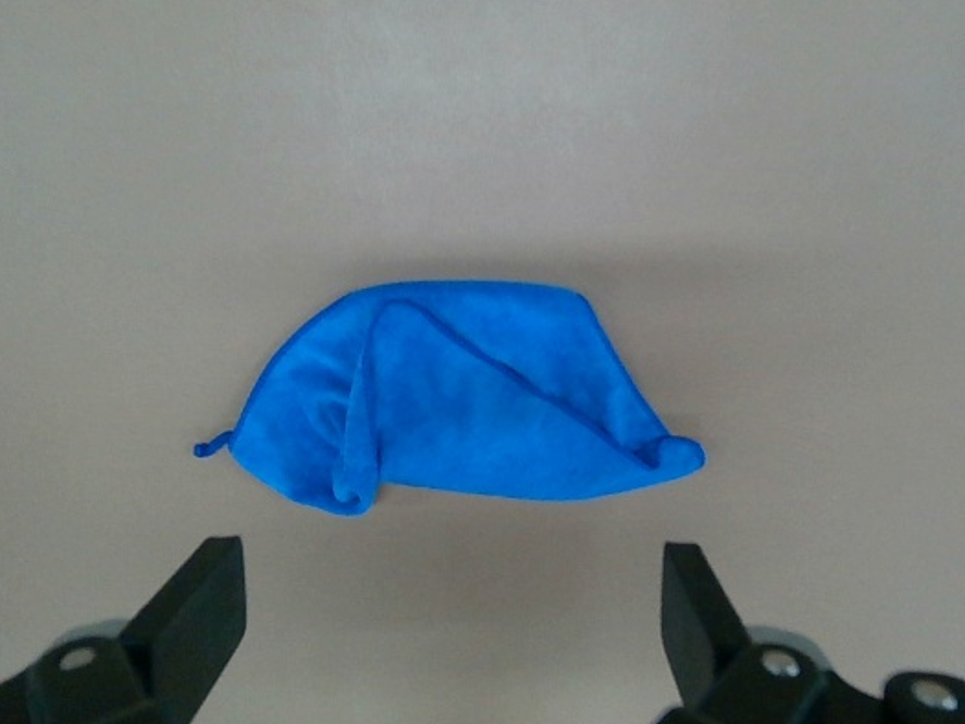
Distance between end-effector fingertips and the blue towel at (454, 386) (millimetres)? Number only.
348
